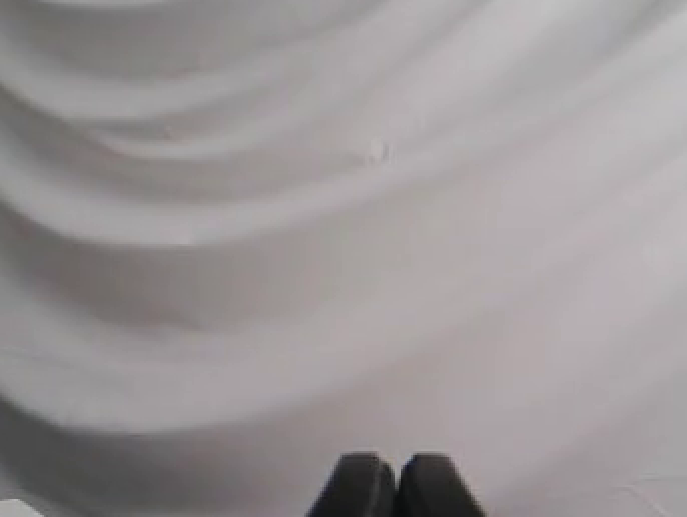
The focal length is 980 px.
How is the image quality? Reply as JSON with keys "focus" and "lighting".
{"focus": "soft, slightly blurry", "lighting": "soft, with gentle shadows"}
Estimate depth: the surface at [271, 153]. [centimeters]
102.6
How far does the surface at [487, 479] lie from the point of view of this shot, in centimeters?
96.4
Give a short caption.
Gripper facing draped pale folds
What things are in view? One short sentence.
Pale, draped material fills the view, with two dark gripper fingertips at the bottom edge and a small white corner at the lower left.
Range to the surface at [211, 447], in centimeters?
103.0
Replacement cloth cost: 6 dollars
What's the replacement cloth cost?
6 dollars
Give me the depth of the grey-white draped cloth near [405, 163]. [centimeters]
97.3
